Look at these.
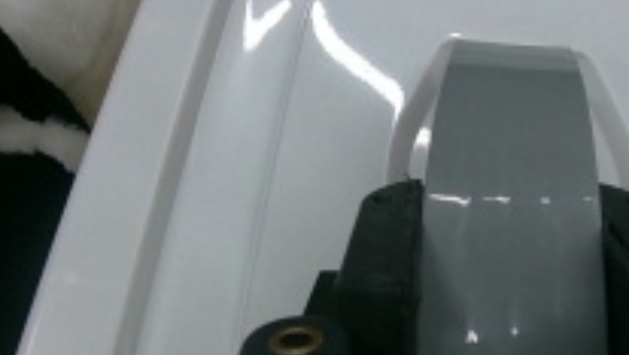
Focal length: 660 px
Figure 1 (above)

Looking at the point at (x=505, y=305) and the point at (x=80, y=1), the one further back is the point at (x=80, y=1).
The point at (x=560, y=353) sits 8.1 centimeters from the camera.
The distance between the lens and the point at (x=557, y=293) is 8.3 centimeters.
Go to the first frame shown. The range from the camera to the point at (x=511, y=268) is 8.6 centimeters.
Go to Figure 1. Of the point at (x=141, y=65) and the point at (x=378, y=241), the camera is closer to the point at (x=378, y=241).
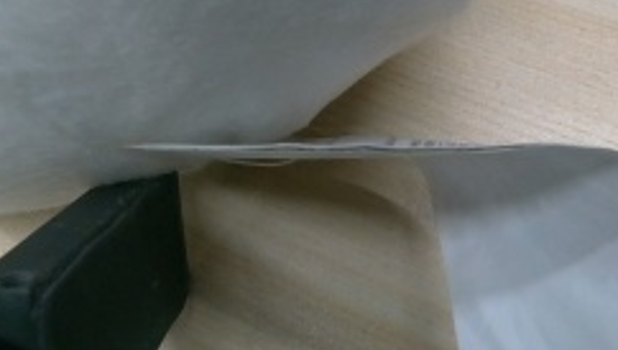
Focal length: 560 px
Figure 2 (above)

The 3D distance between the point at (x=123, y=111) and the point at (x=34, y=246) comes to 1.8 centimeters.
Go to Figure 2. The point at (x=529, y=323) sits 8.3 centimeters from the camera.
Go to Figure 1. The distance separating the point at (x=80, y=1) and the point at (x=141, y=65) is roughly 7.7 centimeters.
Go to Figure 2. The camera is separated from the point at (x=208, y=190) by 11.5 centimeters.
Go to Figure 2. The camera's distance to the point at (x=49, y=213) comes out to 10.4 centimeters.
